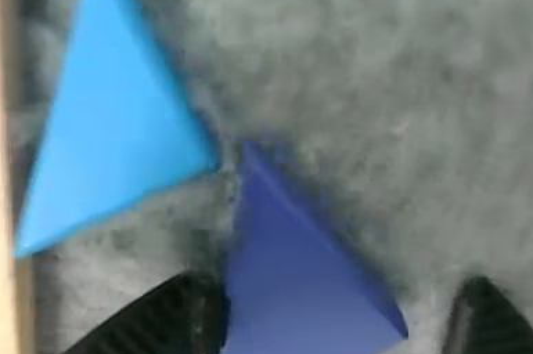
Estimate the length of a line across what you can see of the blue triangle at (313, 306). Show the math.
Real span ≈ 3.1 cm
Opposite edges: (228, 296), (401, 317)
Apparent span = √((401 − 228)² + (317 − 296)²) = 174 px
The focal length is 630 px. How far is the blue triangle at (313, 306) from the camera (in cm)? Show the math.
Distance from the camera = focal length × real span / apparent span = 630 × 3.1 / 174 = 11.2 cm
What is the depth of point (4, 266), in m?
0.102
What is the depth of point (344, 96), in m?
0.096
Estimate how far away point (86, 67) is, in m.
0.084
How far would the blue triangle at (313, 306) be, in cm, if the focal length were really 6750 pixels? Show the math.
Distance from the camera = focal length × real span / apparent span = 6750 × 3.1 / 174 = 120.3 cm
